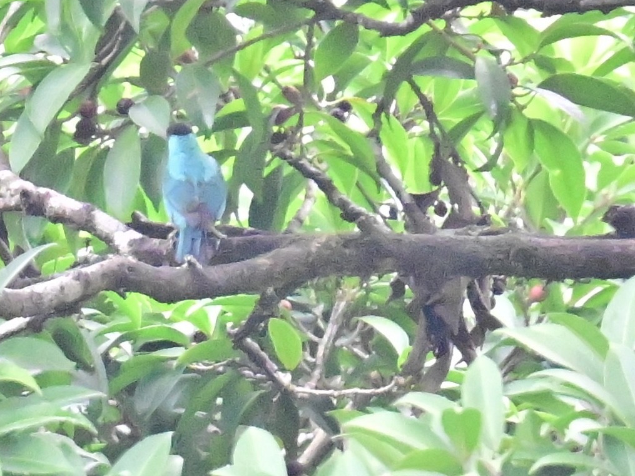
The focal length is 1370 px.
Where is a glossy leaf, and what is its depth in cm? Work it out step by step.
Position in the image: (43, 111)
Edge pixels: (10, 165), (72, 64)
Size in the image = √((72 − 10)² + (165 − 64)²) = 119 px
True size ≈ 11.4 cm
Distance from the camera = focal length × true size / size in the image = 1370 × 11.4 / 119 = 131.2 cm
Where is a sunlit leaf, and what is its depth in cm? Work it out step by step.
Position in the image: (122, 173)
Edge pixels: (116, 217), (130, 126)
Size in the image = √((130 − 116)² + (217 − 126)²) = 92 px
True size ≈ 9.0 cm
Distance from the camera = focal length × true size / size in the image = 1370 × 9.0 / 92 = 134.0 cm
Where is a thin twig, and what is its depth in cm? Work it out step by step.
Position in the image: (331, 192)
Edge pixels: (278, 146), (386, 231)
Size in the image = √((386 − 278)² + (231 − 146)²) = 137 px
True size ≈ 12.9 cm
Distance from the camera = focal length × true size / size in the image = 1370 × 12.9 / 137 = 129.0 cm
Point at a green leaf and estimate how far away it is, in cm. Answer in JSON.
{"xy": [24, 419], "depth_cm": 104.4}
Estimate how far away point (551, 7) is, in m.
1.235
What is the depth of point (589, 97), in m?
1.330
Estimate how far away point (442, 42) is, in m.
1.406
